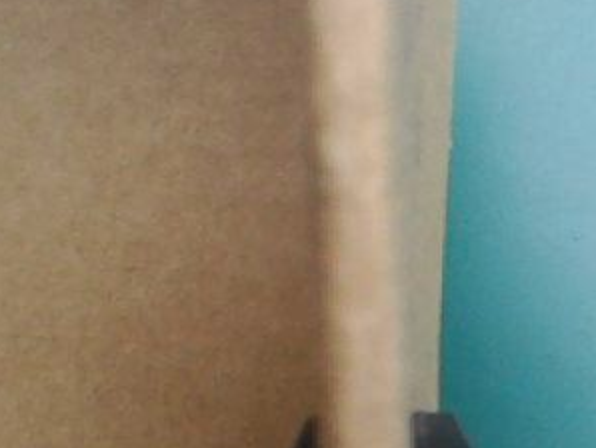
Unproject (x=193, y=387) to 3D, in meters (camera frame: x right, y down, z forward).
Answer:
(-0.017, 0.026, 0.159)

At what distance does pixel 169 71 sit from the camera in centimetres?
15.6

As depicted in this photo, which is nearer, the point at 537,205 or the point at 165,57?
the point at 165,57

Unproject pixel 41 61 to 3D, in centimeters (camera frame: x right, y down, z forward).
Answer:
(-4.0, -2.6, 15.9)

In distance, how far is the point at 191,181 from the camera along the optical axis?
0.16m

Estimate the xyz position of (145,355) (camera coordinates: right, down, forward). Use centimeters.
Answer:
(-2.4, 2.1, 16.0)

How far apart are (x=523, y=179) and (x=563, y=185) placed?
0.01 m

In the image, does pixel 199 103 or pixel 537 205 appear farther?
pixel 537 205

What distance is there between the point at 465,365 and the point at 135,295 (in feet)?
0.36

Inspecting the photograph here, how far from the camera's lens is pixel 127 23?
157 mm

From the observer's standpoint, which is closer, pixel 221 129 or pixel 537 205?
pixel 221 129

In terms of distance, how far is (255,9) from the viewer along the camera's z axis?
0.15 m

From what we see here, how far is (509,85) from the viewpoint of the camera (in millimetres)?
249

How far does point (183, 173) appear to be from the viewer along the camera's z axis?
157 mm

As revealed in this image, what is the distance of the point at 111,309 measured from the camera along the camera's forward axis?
160mm

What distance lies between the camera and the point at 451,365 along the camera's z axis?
245 millimetres

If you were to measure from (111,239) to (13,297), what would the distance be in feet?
0.06

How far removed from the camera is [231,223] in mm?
156

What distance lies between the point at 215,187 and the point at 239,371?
0.097ft

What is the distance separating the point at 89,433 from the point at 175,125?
0.169 ft
